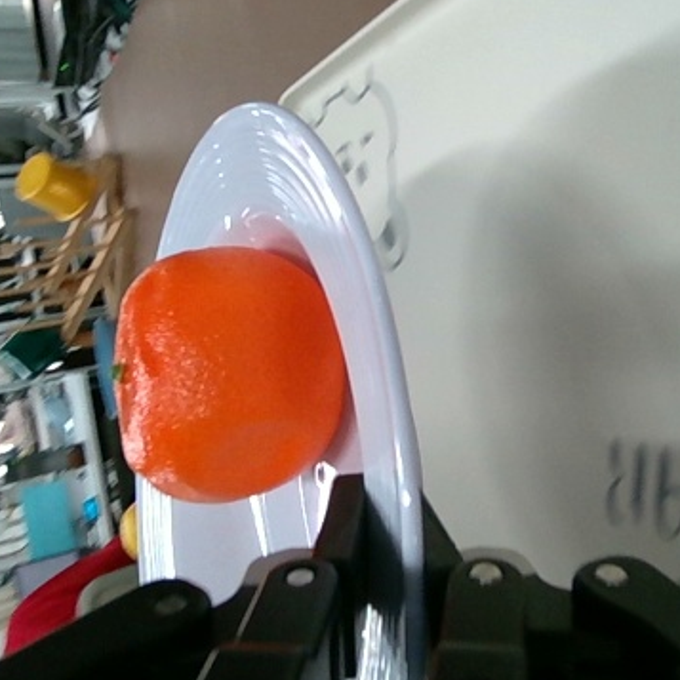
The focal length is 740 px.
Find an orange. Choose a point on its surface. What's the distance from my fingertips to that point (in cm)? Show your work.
Where the fingertips would meet: at (388, 515), depth ≈ 16.4 cm
Orange: at (231, 376), depth ≈ 17.4 cm
Ahead = object depth - fingertip depth = 17.4 - 16.4 = 1.0 cm
Right of the fingertips ≈ -3.8 cm
Down from the fingertips ≈ -2.9 cm
Total distance = √(ahead² + right² + down²) = √(1.0² + (-3.8)² + (-2.9)²) = 4.9 cm
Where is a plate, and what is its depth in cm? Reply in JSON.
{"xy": [261, 185], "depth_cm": 19.6}
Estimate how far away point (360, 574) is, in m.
0.136
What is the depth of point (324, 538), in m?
0.133
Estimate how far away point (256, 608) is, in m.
0.110
